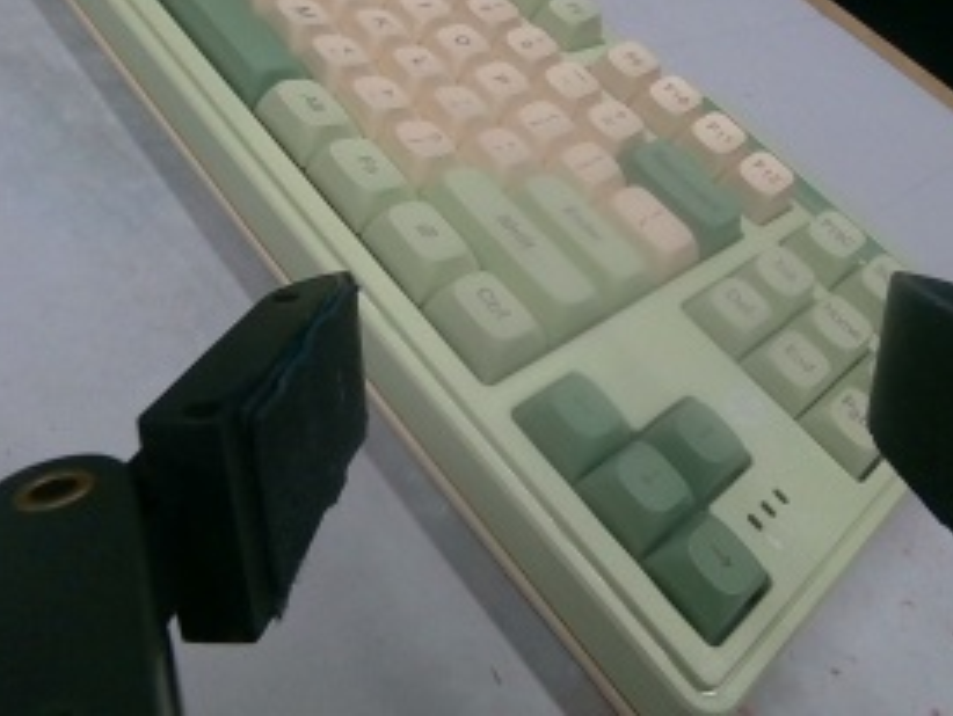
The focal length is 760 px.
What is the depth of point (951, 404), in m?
0.086
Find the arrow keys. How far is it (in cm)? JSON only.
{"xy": [659, 484], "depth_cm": 14.4}
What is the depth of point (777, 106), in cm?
34.4
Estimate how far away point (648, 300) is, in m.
0.185
